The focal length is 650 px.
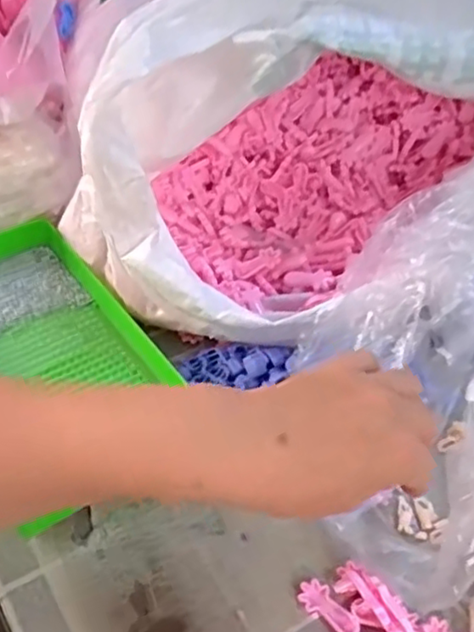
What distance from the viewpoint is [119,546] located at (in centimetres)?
40.4

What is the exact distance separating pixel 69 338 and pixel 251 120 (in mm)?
276

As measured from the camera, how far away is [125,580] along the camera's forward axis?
0.39 metres

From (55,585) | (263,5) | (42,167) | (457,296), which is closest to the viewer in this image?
(55,585)

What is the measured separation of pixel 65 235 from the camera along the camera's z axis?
0.52m

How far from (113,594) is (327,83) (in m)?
0.50

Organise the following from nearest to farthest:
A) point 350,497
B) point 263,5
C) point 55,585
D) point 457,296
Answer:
1. point 350,497
2. point 55,585
3. point 457,296
4. point 263,5

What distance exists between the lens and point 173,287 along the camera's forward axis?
0.45 m

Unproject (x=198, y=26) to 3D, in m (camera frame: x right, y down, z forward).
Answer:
(-0.028, -0.202, 0.467)

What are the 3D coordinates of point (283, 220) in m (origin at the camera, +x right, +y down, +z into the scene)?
(0.041, -0.087, 0.608)

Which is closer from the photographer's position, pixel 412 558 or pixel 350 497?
pixel 350 497

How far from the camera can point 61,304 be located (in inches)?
20.54

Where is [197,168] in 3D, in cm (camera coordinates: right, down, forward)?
(-3.8, -13.7, 61.4)

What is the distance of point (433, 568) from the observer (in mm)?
391

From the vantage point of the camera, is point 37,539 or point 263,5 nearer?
point 37,539

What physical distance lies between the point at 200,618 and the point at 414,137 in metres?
0.48

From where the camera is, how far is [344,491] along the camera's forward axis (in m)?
0.33

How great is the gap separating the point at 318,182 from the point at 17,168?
0.899ft

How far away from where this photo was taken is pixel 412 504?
0.44 m

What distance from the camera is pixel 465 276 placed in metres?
0.44

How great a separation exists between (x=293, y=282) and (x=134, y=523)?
0.766 feet

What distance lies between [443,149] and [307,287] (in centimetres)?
21.2
